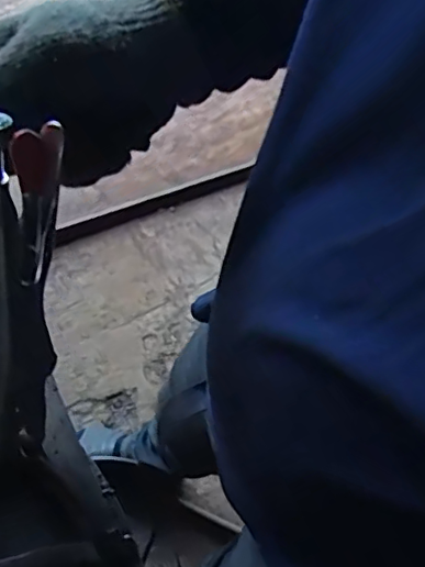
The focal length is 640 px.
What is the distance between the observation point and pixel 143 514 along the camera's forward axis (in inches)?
42.67

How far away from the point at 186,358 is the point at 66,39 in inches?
14.94

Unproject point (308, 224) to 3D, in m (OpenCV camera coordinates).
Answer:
(0.038, -0.023, 0.277)

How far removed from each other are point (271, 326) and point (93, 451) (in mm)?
926

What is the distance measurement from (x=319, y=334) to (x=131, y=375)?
3.493 ft

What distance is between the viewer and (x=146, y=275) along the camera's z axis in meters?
1.418

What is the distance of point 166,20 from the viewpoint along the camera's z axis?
1.075 ft

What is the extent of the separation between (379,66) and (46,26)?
0.503 feet

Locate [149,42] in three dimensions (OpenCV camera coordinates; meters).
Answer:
(-0.032, -0.114, 0.324)

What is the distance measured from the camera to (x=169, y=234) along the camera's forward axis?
1.473 metres

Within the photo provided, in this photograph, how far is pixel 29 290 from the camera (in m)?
0.274

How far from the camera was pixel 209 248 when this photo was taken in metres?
1.489

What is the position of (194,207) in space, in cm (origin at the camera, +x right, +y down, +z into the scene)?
(-4.6, -17.0, 151.5)

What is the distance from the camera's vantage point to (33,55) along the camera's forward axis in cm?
30.0

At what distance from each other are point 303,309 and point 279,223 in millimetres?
50

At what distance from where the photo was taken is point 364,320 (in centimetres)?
24.1

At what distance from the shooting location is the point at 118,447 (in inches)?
42.91
